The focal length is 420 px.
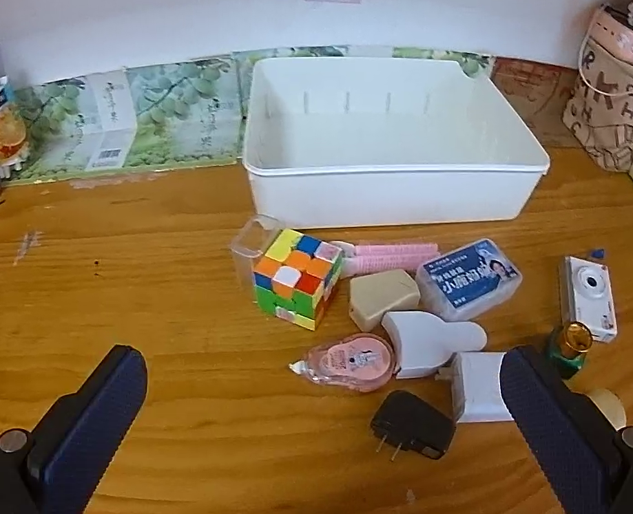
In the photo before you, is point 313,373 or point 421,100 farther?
point 421,100

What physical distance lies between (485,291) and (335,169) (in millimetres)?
169

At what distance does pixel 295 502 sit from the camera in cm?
26.7

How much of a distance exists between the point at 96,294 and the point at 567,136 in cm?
68.9

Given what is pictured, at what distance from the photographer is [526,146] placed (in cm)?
42.4

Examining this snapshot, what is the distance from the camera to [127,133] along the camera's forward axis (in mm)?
555

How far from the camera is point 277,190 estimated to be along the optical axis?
0.382 m

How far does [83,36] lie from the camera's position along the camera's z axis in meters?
0.445

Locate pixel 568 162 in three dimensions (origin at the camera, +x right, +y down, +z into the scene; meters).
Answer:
(0.371, -0.133, 0.533)

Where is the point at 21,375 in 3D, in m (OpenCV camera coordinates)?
(-0.273, 0.115, 0.314)

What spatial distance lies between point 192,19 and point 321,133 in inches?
9.04

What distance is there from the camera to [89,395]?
8.2 cm

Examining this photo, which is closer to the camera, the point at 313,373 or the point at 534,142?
the point at 313,373

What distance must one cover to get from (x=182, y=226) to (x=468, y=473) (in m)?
0.361

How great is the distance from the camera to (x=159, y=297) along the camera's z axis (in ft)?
1.242

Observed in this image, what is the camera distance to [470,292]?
1.136 ft

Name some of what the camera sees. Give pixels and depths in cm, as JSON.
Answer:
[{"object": "patterned bag", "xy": [629, 112], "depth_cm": 44.8}, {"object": "pink tape roller", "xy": [353, 361], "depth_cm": 32.4}, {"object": "blue-labelled box", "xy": [467, 281], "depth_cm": 35.4}, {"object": "wooden desk", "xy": [153, 291], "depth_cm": 38.3}, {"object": "white charger", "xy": [477, 385], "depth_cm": 29.4}, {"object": "colour cube", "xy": [296, 277], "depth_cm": 33.0}]

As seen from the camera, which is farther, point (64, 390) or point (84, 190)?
point (84, 190)
